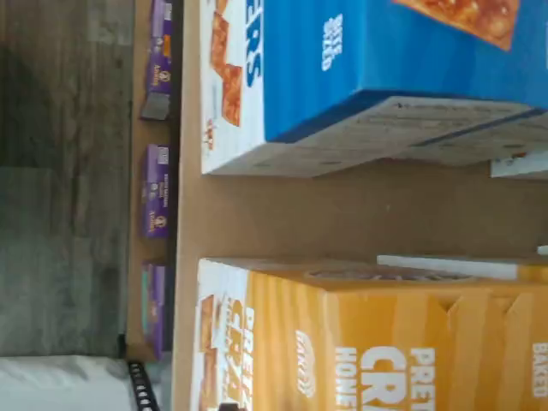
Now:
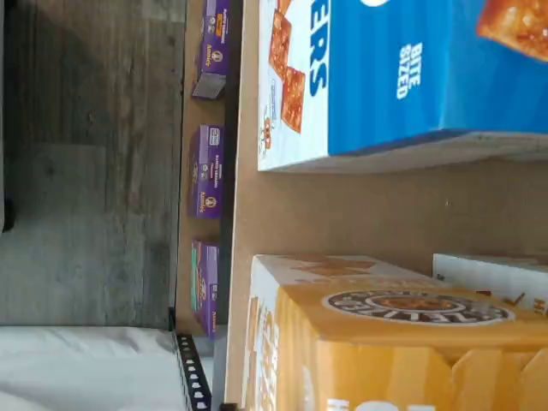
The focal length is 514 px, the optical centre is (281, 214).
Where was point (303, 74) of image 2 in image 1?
[240, 68]
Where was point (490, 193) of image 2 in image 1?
[428, 195]
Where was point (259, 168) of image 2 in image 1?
[204, 170]
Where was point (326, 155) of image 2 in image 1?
[263, 142]
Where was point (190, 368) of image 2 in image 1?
[141, 394]
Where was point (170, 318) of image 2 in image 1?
[120, 345]
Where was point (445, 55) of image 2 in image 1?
[362, 20]
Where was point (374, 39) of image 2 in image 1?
[302, 20]
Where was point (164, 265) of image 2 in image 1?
[114, 289]
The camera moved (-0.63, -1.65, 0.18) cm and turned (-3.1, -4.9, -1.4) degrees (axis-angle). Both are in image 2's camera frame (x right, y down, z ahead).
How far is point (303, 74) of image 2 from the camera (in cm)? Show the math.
Same point in image 1: (240, 68)
Lens distortion: small
Corrected for the turn = (240, 68) rotated by (3.1, 4.9, 1.4) degrees = (288, 37)
Disparity in y = 37 − 74 = -37 px
Pixels from centre = 37 − 214 = -177 px
Depth = (focal length × move down − pixels from centre × move ahead) ÷ disparity = (514 × (-1.65) − (-177) × 0.18) ÷ (-37) = (-848.1 − (-31.86)) ÷ (-37) = -816.24 ÷ (-37) = 22.1 cm
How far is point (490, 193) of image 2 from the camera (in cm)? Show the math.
Same point in image 1: (428, 195)
Lens distortion: small
Corrected for the turn = (428, 195) rotated by (3.1, 4.9, 1.4) degrees = (478, 170)
Disparity in y = 170 − 193 = -23 px
Pixels from centre = 170 − 214 = -44 px
Depth = (focal length × move down − pixels from centre × move ahead) ÷ disparity = (514 × (-1.65) − (-44) × 0.18) ÷ (-23) = (-848.1 − (-7.92)) ÷ (-23) = -840.18 ÷ (-23) = 36.5 cm
